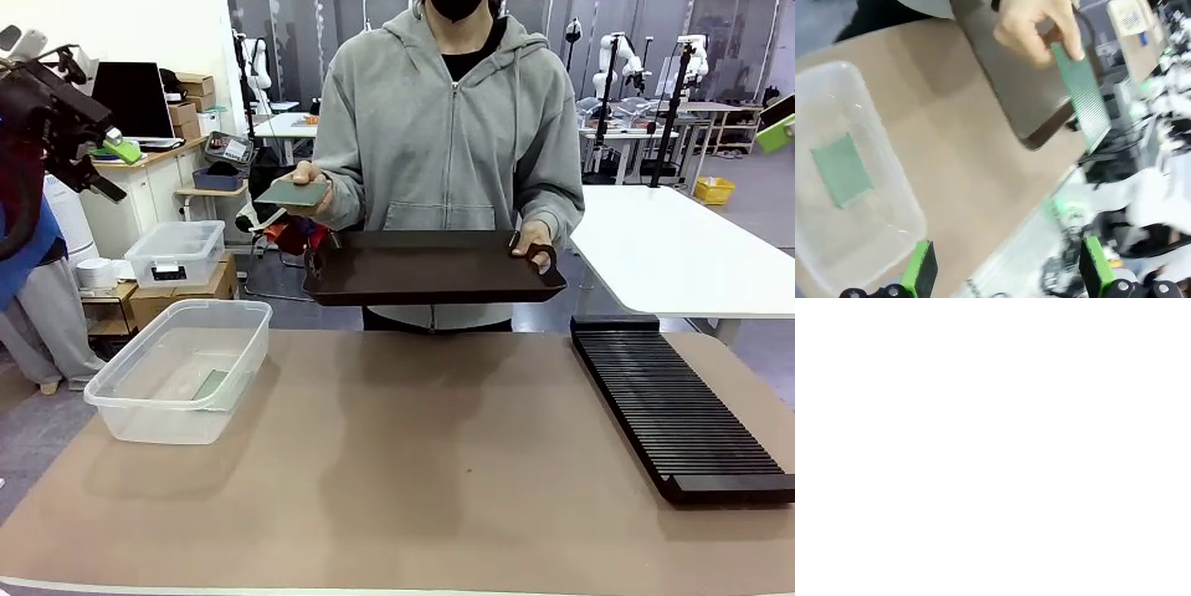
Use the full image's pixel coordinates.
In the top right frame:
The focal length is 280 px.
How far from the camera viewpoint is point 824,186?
41.6cm

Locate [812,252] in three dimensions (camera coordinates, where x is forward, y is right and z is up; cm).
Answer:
(37.8, -31.6, -17.5)

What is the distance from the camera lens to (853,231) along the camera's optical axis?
1.440ft

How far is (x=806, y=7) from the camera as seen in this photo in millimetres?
1099

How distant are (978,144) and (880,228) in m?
0.307

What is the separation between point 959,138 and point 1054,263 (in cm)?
71.4

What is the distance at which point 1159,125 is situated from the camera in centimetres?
237.2

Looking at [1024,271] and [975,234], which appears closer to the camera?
[975,234]

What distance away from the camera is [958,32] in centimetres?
66.2

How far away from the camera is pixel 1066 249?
109.7 centimetres

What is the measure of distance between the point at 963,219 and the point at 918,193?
0.130m

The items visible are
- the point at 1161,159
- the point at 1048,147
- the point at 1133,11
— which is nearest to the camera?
the point at 1048,147

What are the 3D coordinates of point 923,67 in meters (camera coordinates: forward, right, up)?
(0.584, -0.157, 0.181)

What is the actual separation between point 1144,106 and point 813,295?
7.002ft

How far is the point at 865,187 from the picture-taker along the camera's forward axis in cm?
46.6

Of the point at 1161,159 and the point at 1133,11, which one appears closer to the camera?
the point at 1133,11

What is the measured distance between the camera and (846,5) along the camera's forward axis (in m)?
1.273
